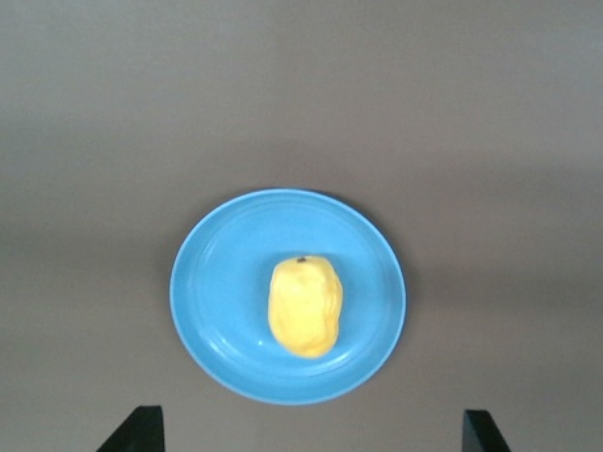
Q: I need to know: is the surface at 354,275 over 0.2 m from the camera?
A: yes
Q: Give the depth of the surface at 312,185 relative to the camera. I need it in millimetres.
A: 422
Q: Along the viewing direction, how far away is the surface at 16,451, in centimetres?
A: 53.1
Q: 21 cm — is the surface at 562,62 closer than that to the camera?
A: no
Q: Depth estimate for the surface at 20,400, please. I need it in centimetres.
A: 51.3
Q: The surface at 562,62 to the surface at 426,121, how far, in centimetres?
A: 11.2
